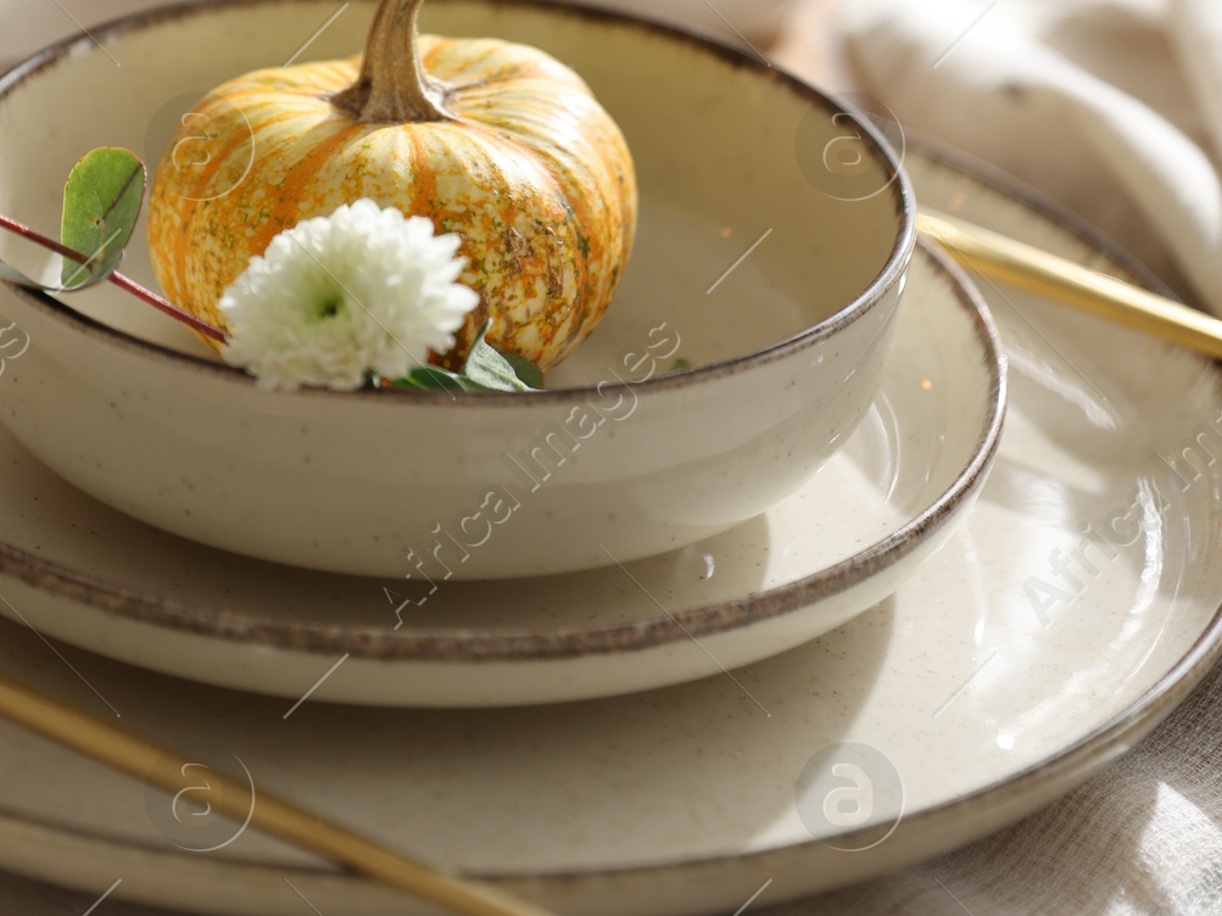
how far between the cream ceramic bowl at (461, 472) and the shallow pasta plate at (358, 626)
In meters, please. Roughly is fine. approx 0.03 m
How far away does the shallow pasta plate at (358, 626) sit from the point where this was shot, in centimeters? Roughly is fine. Roughly 64 cm.
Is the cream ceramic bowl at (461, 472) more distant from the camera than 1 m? no
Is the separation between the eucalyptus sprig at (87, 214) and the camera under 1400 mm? yes
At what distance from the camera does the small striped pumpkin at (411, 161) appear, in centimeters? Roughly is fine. Estimated at 68 cm.
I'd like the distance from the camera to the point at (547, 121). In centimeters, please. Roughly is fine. Looks like 69 cm.
